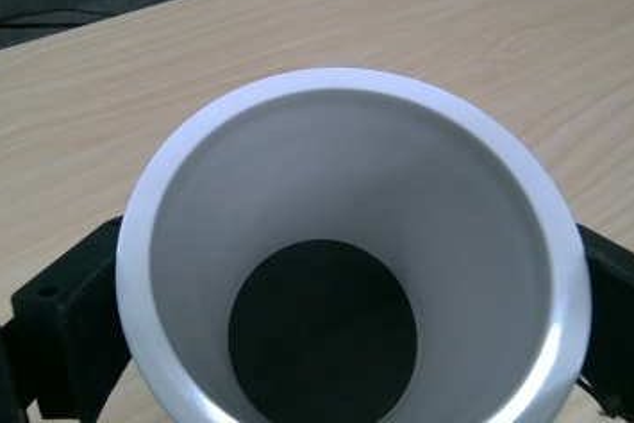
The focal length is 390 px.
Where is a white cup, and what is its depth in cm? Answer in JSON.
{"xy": [463, 240], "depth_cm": 9.6}
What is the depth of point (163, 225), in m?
0.080
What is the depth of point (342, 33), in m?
0.275
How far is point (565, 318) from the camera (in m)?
0.068
